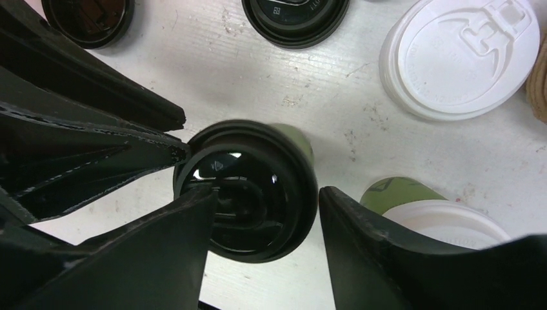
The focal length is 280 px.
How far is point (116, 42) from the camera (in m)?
0.281
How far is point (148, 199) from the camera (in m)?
0.314
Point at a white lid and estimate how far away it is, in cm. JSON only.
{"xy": [451, 223], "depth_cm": 14.2}
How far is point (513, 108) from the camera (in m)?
0.225
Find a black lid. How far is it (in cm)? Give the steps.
Location: (248, 161)
Edges: (207, 128), (291, 251)
Size in the image = √((291 - 207)² + (251 - 128)²) = 149 px
Real size ≈ 8.3 cm
Depth = focal length × real size / size in the image = 280 × 8.3 / 149 = 15.6 cm
